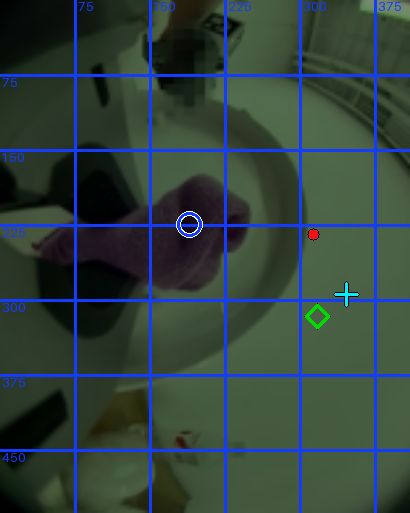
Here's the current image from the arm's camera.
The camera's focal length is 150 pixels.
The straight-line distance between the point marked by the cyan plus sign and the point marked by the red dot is 0.196 m.
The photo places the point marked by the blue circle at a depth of 0.081 m.
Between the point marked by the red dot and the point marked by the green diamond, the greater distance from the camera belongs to the point marked by the red dot.
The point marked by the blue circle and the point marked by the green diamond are 0.394 m apart.
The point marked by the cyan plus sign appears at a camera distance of 0.292 m.
